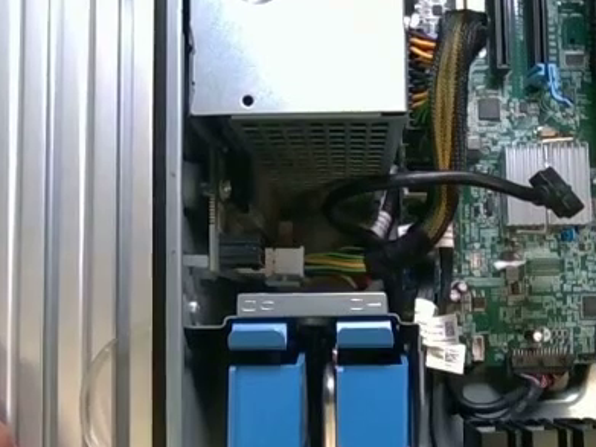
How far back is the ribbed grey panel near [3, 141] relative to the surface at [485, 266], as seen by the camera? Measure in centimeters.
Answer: 6.1 cm.
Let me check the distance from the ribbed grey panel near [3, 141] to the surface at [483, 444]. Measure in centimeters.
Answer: 31.2 cm.
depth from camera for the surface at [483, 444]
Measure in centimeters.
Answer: 22.4 cm.
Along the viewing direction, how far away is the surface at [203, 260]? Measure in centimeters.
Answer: 18.8 cm.
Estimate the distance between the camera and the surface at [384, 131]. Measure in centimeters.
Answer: 19.0 cm.
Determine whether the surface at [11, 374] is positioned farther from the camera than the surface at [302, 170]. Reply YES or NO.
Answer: YES.
